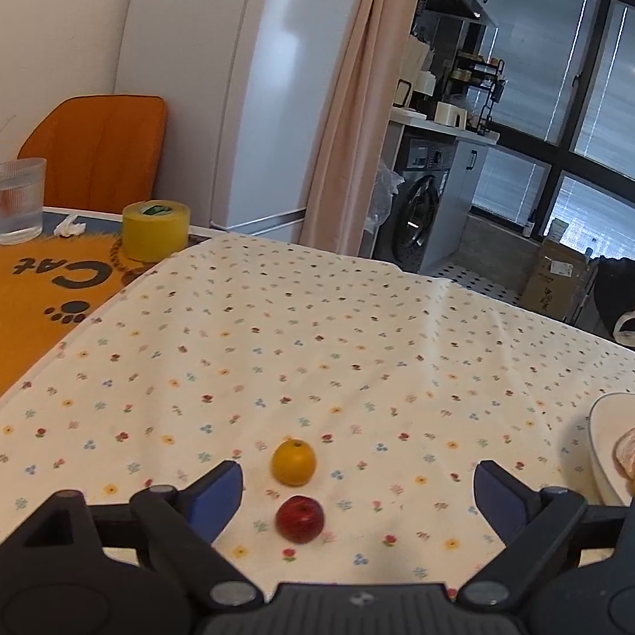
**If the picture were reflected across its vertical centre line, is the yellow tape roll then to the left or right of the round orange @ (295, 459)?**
right

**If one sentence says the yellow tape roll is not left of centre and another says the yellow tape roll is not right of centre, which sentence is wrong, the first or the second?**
the first

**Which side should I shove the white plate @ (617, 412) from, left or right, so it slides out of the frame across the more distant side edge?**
right

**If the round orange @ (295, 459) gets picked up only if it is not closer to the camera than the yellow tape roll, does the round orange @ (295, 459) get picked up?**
no

